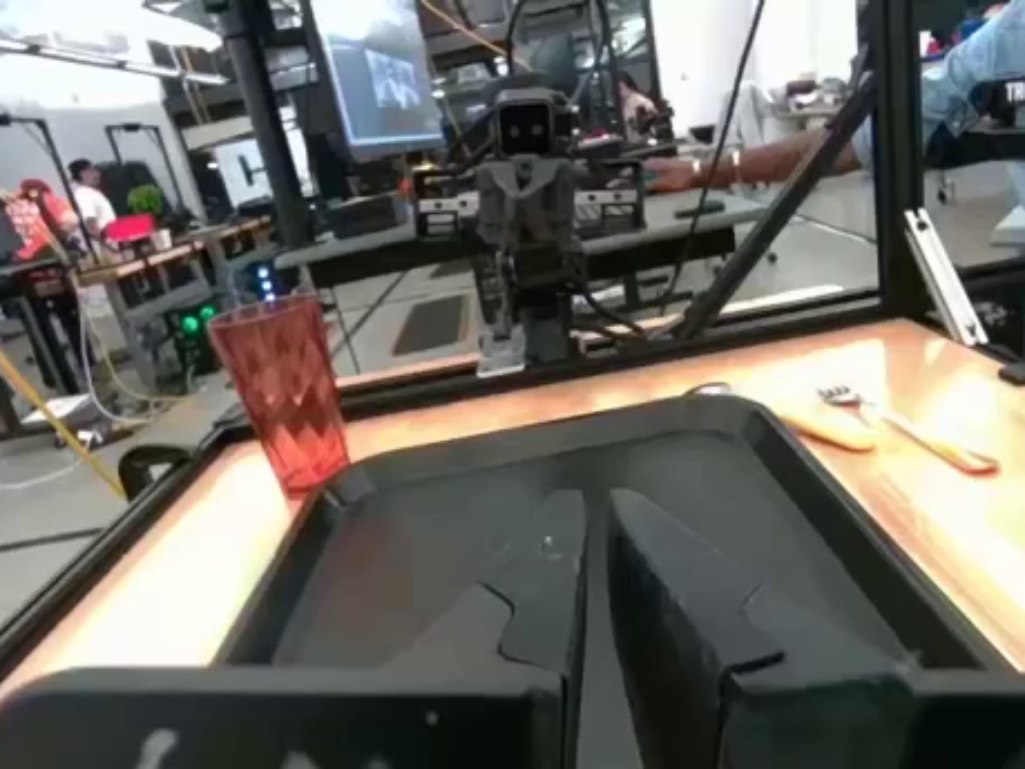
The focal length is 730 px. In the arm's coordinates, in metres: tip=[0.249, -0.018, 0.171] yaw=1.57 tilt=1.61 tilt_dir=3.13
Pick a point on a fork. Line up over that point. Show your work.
Fork: at (979, 466)
Going straight down, the gripper lands: below the image
Error right in the image ≈ 0.237 m
Error up in the image ≈ 0.311 m
Image right, in the arm's axes = (cos(yaw), sin(yaw)) = (cos(1.57), sin(1.57)) = (0.001, 1.000)
Image up, in the arm's axes = (-sin(yaw), cos(yaw)) = (-1.000, 0.001)
Move = error right · image right + error up · image up = 0.237 · (0.001, 1.000) + 0.311 · (-1.000, 0.001) = (-0.311, 0.237) m
New position = tip + move = (0.249, -0.018) + (-0.311, 0.237) = (-0.062, 0.219) m
Distance to move = √((-0.311)² + 0.237²) = 0.391 m
Lined up before moving (within 0.02 m)? 0.391 ≥ 0.02, so no
